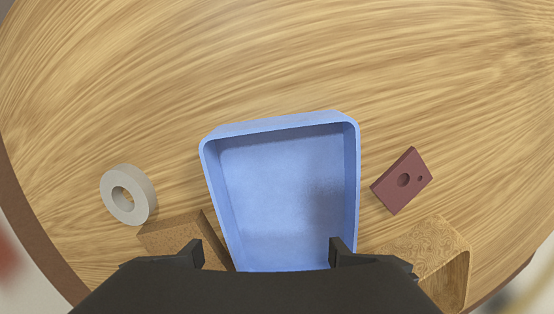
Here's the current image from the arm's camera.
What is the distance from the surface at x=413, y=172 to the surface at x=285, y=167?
Approx. 0.134 m
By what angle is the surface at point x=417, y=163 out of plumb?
Approx. 90 degrees
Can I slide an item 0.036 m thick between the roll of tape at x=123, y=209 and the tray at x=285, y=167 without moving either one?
Yes
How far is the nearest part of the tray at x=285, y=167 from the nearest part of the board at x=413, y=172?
Approx. 0.024 m
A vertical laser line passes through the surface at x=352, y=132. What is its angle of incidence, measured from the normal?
Approx. 89 degrees
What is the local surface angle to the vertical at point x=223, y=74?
Approx. 90 degrees
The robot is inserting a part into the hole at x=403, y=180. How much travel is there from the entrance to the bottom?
Approx. 0.006 m
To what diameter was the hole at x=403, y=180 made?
Approx. 0.016 m
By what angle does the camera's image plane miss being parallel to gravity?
Approx. 70 degrees
